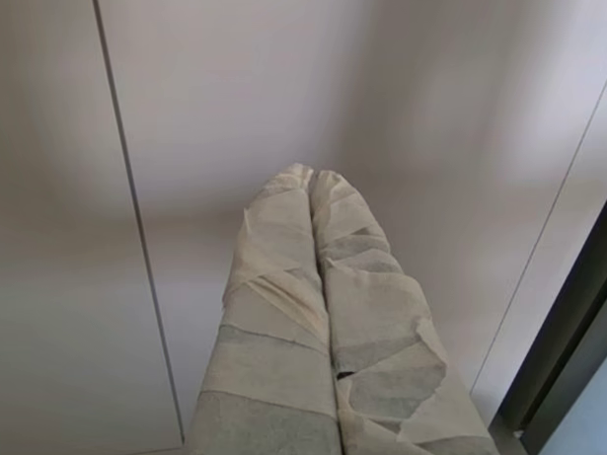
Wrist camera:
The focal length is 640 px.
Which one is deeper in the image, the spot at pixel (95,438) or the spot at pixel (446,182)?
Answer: spot at pixel (95,438)
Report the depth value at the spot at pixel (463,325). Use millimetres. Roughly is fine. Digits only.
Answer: 885
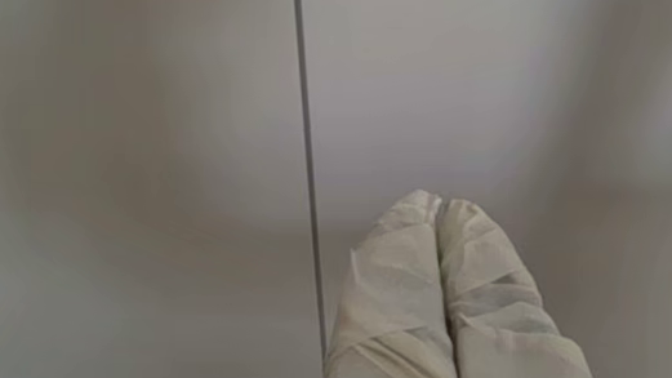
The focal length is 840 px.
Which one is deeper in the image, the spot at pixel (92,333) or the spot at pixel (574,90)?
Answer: spot at pixel (92,333)
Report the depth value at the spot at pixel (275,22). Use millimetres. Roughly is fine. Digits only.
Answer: 547
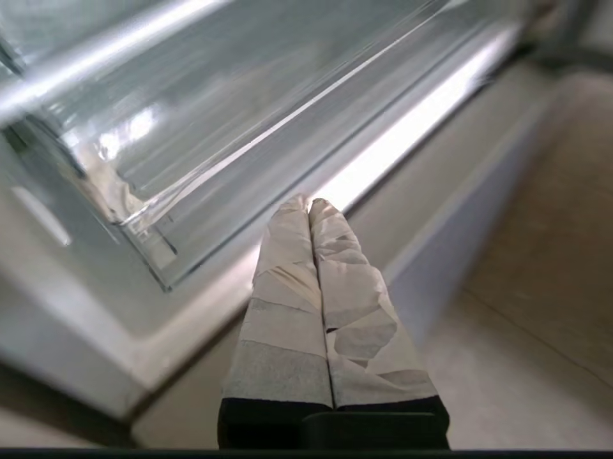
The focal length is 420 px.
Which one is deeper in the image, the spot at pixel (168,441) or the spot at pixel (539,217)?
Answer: spot at pixel (539,217)
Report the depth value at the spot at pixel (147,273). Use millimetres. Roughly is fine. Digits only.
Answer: 310
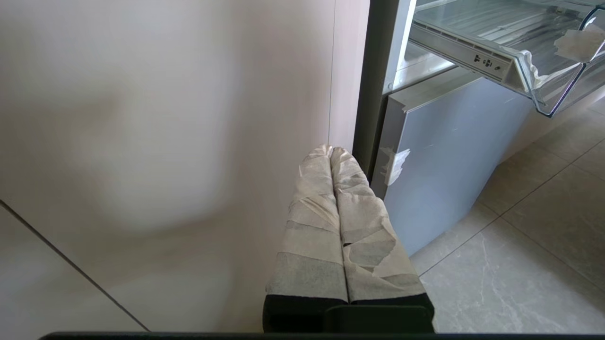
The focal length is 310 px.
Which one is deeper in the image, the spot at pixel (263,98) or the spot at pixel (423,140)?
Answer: spot at pixel (423,140)
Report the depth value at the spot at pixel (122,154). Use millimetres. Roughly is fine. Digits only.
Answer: 379
